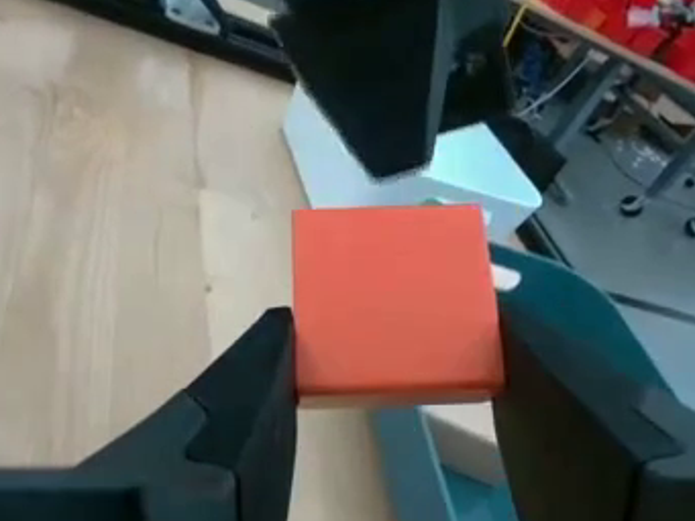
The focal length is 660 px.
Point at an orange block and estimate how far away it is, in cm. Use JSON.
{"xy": [400, 304], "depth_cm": 9.7}
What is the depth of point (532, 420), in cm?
8.0
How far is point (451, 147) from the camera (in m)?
0.527
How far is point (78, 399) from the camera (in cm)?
26.4
